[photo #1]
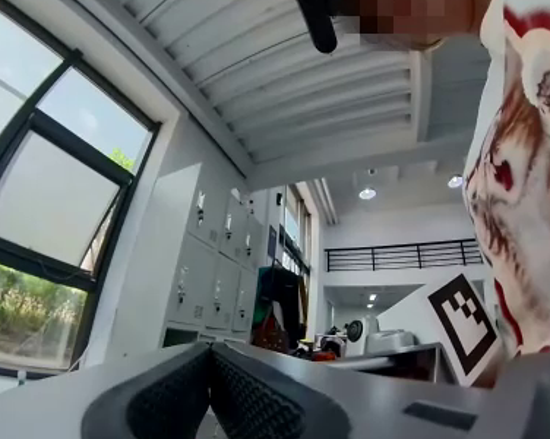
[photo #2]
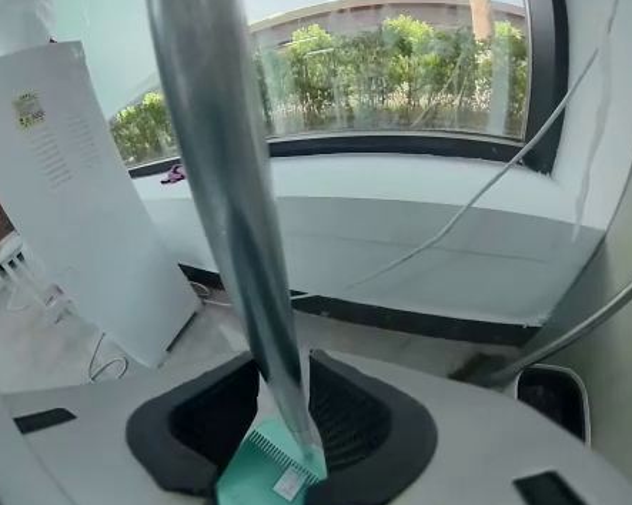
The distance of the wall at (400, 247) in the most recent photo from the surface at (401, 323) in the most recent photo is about 0.8 ft.
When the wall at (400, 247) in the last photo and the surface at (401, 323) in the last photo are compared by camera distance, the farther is the surface at (401, 323) in the last photo.
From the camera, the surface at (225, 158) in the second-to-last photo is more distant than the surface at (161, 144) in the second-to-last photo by 2.6 ft.
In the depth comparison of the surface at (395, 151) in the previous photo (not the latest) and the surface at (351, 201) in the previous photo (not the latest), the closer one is the surface at (395, 151) in the previous photo (not the latest).
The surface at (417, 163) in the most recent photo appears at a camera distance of 1.6 ft.
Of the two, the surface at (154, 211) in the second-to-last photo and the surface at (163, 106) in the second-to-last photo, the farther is the surface at (163, 106) in the second-to-last photo.
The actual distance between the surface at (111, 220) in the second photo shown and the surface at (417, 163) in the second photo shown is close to 2.4 ft.
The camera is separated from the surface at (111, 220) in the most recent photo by 1.2 ft.
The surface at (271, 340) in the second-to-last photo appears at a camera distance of 6.6 ft.
